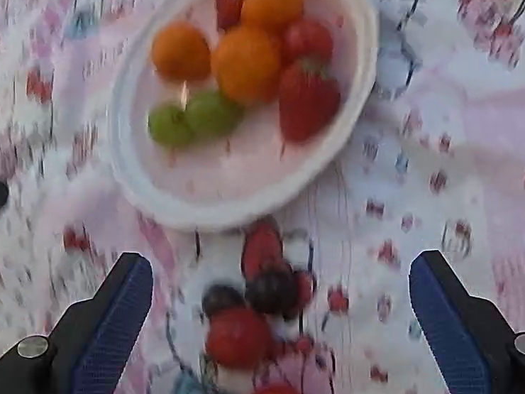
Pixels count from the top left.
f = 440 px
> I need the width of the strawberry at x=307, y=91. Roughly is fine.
approx. 3 cm
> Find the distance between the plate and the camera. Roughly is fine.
approx. 26 cm
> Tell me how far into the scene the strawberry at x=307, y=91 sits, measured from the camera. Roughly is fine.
approx. 23 cm
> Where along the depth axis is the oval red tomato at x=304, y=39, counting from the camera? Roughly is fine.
approx. 25 cm
